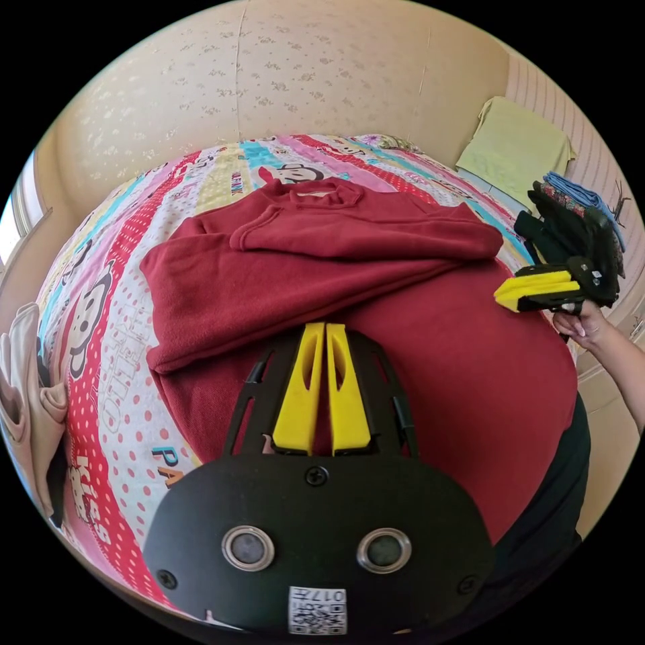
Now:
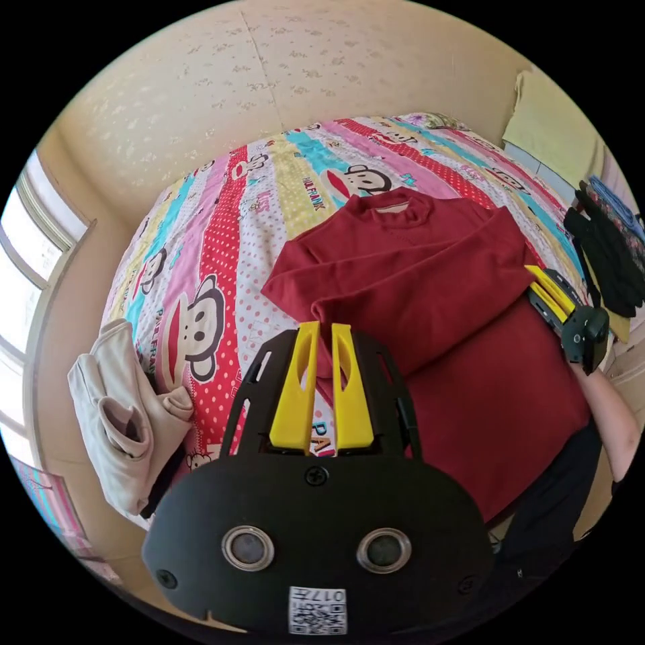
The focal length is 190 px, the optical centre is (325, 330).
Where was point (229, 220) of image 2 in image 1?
[149, 209]
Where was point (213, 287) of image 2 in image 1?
[108, 272]
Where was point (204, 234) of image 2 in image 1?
[124, 223]
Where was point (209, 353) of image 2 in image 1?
[85, 344]
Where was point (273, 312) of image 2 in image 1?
[144, 293]
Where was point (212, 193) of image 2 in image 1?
[151, 189]
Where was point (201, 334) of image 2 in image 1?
[85, 323]
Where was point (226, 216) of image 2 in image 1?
[149, 206]
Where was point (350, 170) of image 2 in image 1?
[284, 167]
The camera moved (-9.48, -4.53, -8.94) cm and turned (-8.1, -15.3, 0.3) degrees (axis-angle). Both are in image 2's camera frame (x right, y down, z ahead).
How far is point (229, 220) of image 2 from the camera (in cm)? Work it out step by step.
Same point in image 1: (149, 209)
Lens distortion: too large to triangulate
Estimated depth ≈ 45.9 cm
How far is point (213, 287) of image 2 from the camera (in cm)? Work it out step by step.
Same point in image 1: (108, 272)
Lens distortion: too large to triangulate
Estimated depth ≈ 36.9 cm
